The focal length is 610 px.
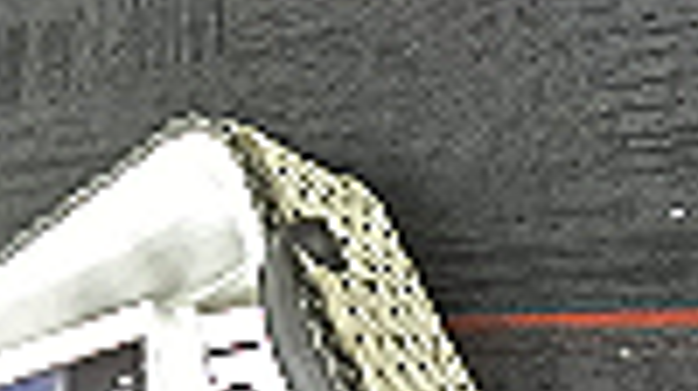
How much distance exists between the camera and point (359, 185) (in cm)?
40.9

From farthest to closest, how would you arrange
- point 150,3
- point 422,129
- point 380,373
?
point 150,3, point 422,129, point 380,373

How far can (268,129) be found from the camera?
1.608 feet

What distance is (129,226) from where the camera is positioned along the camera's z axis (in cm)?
33.7

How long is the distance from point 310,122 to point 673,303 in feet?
0.924

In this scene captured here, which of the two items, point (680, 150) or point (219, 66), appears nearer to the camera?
point (680, 150)

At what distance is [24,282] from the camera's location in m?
0.345

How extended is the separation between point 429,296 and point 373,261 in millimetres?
73

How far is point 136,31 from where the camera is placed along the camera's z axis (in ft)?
1.881

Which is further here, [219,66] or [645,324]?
[219,66]

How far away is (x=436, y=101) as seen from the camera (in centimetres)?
43.6

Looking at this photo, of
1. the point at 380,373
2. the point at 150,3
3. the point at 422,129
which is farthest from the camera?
the point at 150,3

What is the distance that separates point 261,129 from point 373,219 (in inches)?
5.81

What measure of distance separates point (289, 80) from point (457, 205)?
17.4 cm

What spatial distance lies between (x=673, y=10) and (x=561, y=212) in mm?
145

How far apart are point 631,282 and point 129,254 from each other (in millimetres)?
300

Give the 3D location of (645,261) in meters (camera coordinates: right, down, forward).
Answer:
(0.178, 0.040, 0.357)

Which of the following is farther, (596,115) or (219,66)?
(219,66)

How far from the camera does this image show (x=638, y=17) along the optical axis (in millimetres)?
388

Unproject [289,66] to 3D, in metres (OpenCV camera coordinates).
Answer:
(-0.047, -0.103, 0.494)

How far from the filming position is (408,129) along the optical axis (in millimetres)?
440

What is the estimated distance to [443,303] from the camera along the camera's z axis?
404mm

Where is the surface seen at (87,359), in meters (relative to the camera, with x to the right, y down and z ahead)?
(-0.119, 0.075, 0.278)
